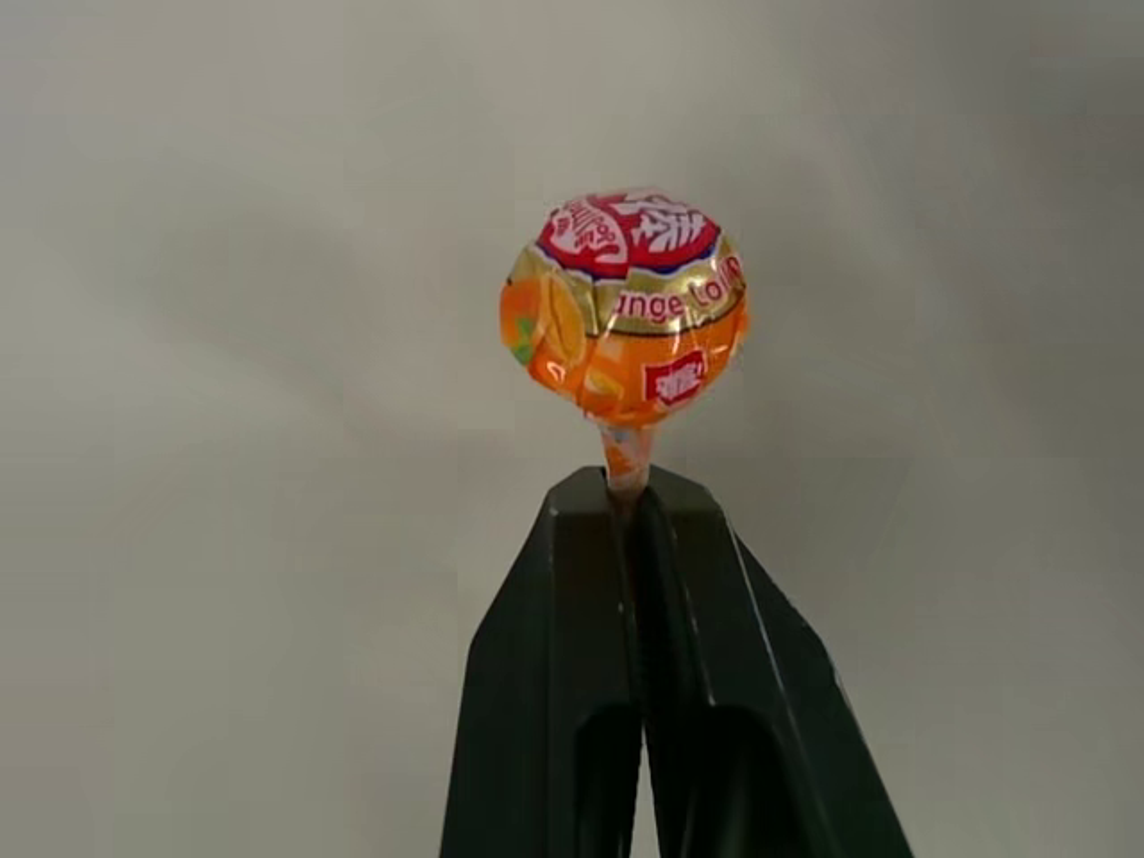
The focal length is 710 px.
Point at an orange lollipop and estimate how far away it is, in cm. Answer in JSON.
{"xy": [622, 308], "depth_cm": 7.6}
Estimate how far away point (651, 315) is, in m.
0.076
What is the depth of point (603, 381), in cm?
7.7
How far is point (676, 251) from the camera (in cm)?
7.8
